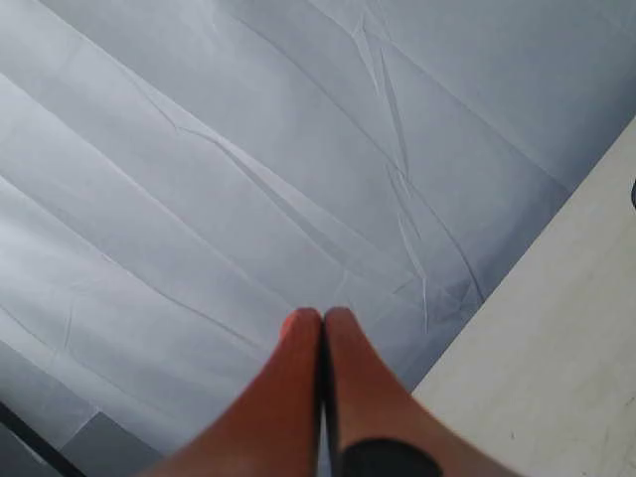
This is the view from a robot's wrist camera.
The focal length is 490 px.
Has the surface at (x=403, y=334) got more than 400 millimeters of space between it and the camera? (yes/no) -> Yes
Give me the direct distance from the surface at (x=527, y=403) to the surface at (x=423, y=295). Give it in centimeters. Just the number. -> 31.0
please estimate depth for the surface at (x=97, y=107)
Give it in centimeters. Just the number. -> 73.3
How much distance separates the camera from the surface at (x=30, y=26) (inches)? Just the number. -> 28.3
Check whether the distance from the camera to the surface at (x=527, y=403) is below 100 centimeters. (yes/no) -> Yes
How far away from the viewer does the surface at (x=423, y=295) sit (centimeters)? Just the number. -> 78.3
